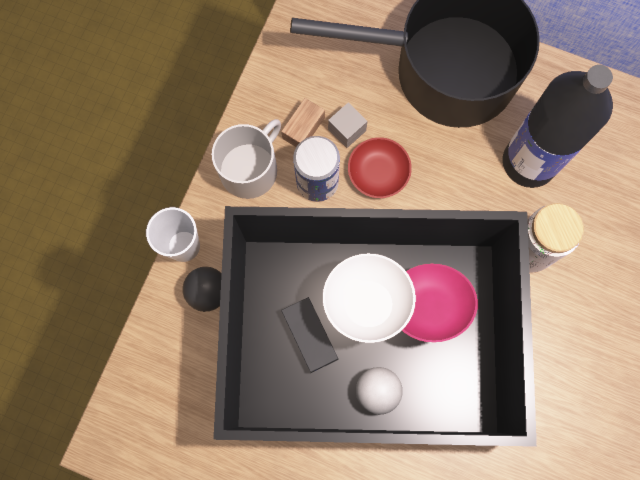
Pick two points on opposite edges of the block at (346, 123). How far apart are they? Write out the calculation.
True span ≈ 4.9 cm
Edges: (336, 113), (359, 136)
Apparent span = √((359 - 336)² + (136 - 113)²) = 33 px
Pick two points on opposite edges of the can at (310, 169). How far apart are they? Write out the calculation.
True span ≈ 6.2 cm
Edges: (294, 169), (338, 169)
Apparent span = 338 - 294 = 44 px
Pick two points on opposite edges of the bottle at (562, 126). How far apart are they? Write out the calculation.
True span ≈ 8.4 cm
Edges: (537, 102), (583, 146)
Apparent span = √((583 - 537)² + (146 - 102)²) = 64 px
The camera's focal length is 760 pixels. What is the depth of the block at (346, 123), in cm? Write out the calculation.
Distance = focal length × true span / apparent span = 760 × 4.9 / 33 = 112.8 cm
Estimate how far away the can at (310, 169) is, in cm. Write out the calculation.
Distance = focal length × true span / apparent span = 760 × 6.2 / 44 = 107.1 cm
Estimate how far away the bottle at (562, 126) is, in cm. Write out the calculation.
Distance = focal length × true span / apparent span = 760 × 8.4 / 64 = 99.8 cm
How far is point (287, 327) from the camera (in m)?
1.137
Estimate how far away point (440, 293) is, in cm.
107.8
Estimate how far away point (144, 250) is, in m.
2.125
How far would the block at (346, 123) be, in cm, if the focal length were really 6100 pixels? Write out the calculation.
Distance = focal length × true span / apparent span = 6100 × 4.9 / 33 = 905.8 cm
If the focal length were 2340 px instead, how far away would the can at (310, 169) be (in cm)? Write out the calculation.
Distance = focal length × true span / apparent span = 2340 × 6.2 / 44 = 329.7 cm
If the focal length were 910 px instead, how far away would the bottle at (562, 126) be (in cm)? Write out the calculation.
Distance = focal length × true span / apparent span = 910 × 8.4 / 64 = 119.4 cm
